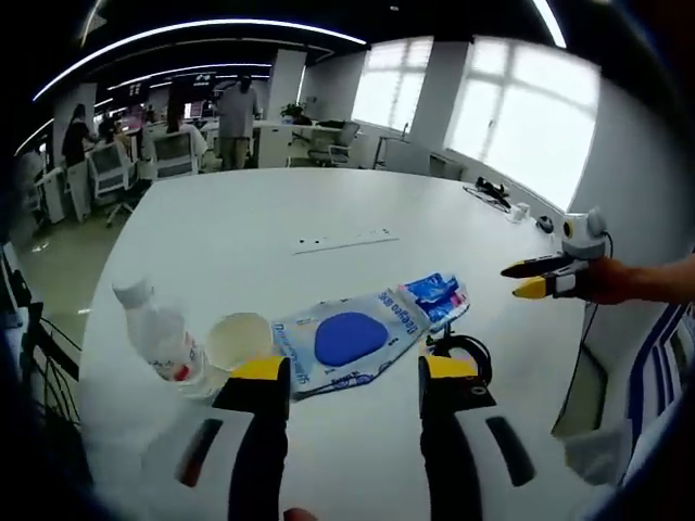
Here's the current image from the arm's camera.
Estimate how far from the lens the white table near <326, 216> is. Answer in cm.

60cm.

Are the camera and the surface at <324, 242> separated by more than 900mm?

No.

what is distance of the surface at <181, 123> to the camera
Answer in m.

1.27m.

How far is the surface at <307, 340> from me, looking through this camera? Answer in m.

0.28m.

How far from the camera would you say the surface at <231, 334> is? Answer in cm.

19cm.

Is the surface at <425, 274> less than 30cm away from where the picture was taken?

No.

